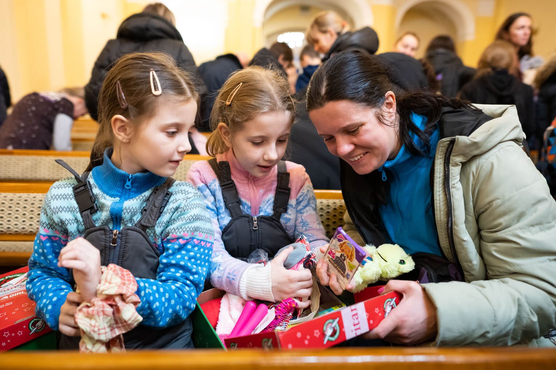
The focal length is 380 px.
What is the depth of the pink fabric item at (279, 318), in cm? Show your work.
Edges: (261, 331), (295, 299)
Real span ≈ 15.5 cm
Apparent span = √((295 − 261)² + (331 − 299)²) = 47 px
Depth = focal length × real span / apparent span = 380 × 15.5 / 47 = 125.3 cm
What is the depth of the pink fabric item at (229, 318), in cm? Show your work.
Edges: (236, 295), (218, 335)
Real span ≈ 15.4 cm
Apparent span = √((236 − 218)² + (335 − 295)²) = 44 px
Depth = focal length × real span / apparent span = 380 × 15.4 / 44 = 133.0 cm
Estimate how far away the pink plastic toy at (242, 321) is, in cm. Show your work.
Edges: (253, 301), (231, 337)
Real span ≈ 14.1 cm
Apparent span = √((253 − 231)² + (337 − 301)²) = 42 px
Depth = focal length × real span / apparent span = 380 × 14.1 / 42 = 127.6 cm
